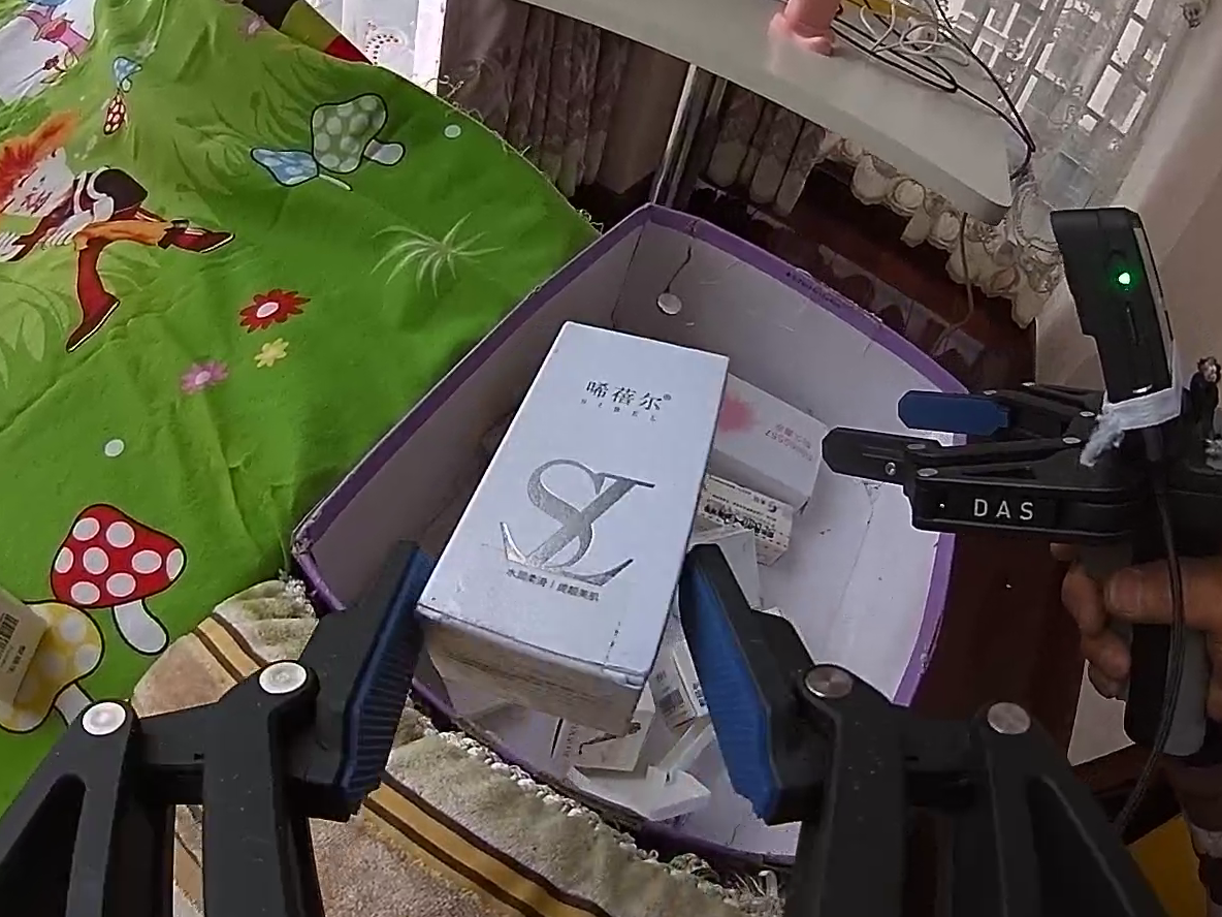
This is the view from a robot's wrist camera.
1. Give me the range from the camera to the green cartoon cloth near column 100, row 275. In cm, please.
Roughly 29.6 cm from the viewpoint.
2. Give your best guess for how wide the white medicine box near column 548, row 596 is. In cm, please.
Looks like 3.9 cm.
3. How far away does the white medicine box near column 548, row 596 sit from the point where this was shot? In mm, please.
It's 102 mm away.
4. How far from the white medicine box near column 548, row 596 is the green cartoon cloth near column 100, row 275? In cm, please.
Looks like 33.8 cm.
